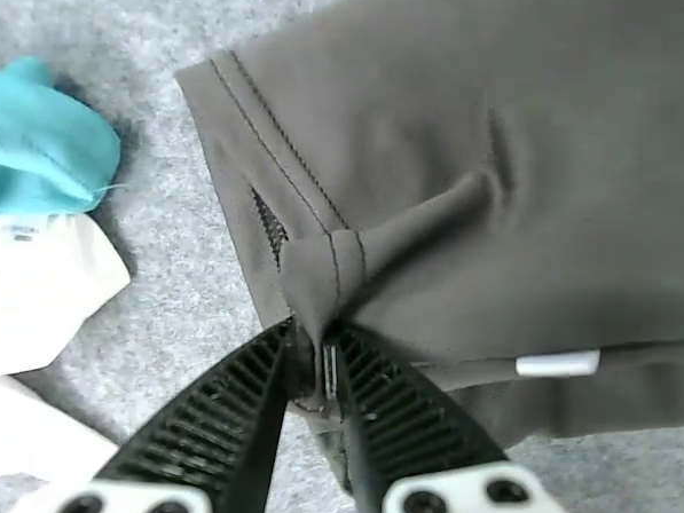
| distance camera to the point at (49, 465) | 0.196 m |
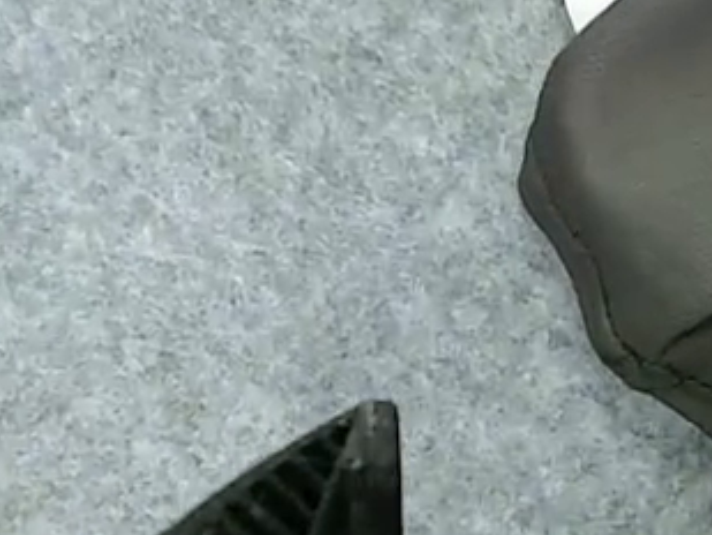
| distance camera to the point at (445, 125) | 0.267 m |
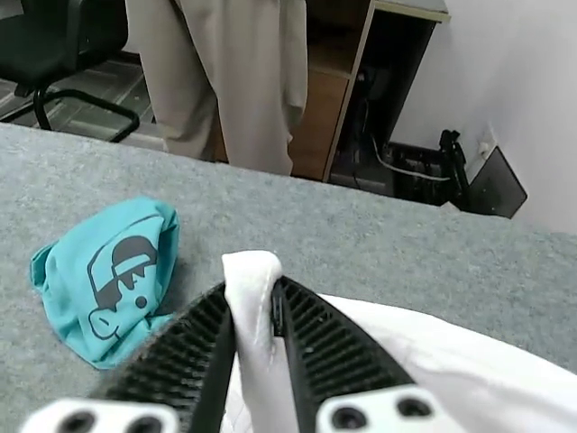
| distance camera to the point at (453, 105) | 1.405 m |
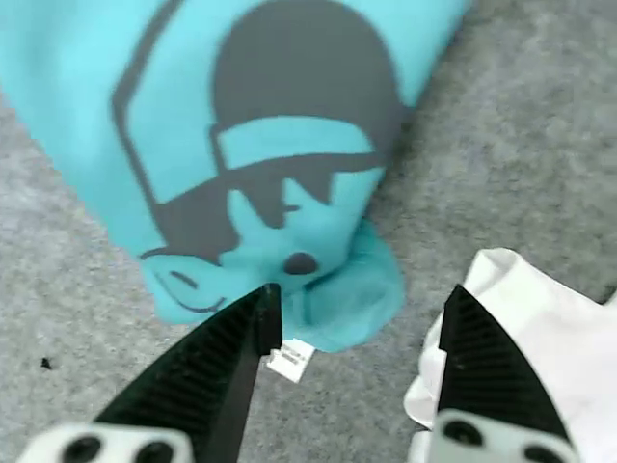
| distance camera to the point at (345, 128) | 0.091 m |
